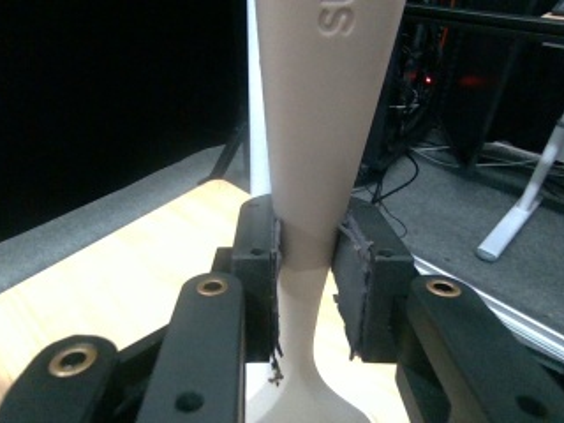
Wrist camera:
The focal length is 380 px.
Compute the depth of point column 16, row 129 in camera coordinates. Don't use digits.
one thousand one hundred thirty-eight millimetres
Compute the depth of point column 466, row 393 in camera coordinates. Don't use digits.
fifty-one millimetres
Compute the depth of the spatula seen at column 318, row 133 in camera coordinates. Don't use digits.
seventy-one millimetres
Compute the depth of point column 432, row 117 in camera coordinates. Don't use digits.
one thousand nine hundred ninety-five millimetres
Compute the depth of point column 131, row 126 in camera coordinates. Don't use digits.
one thousand three hundred ninety-nine millimetres
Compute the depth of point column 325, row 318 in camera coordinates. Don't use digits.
four hundred forty-six millimetres
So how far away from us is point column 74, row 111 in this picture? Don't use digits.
one thousand two hundred thirty-five millimetres
